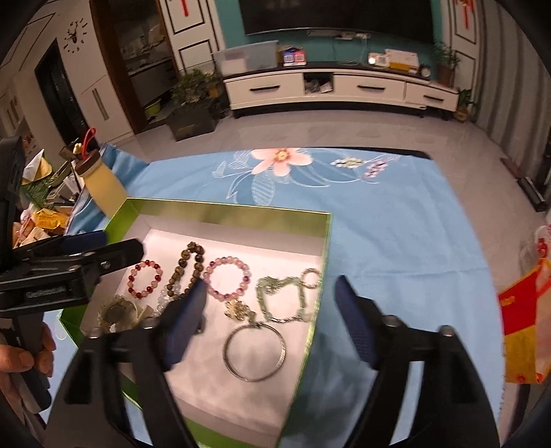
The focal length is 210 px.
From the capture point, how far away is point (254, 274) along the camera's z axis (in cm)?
23.4

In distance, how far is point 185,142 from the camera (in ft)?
5.094

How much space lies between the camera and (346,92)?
1.351 metres

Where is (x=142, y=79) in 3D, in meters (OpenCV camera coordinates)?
(-1.851, -2.059, 2.053)

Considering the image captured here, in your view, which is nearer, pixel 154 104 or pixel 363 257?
pixel 363 257

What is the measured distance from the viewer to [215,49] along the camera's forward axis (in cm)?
134.2

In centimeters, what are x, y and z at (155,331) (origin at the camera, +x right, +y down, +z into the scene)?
(-4.6, 4.3, 6.7)

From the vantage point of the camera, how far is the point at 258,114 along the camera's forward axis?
1644 millimetres

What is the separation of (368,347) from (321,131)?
1.465 metres

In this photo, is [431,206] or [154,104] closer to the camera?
[431,206]

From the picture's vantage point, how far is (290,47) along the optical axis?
124.0 centimetres

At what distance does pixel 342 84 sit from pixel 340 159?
1.412 meters

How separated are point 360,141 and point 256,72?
3.029ft

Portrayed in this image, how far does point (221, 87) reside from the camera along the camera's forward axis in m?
1.532

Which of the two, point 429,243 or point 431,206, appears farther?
point 431,206

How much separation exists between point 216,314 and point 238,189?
0.200 meters

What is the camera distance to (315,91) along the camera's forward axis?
1429mm
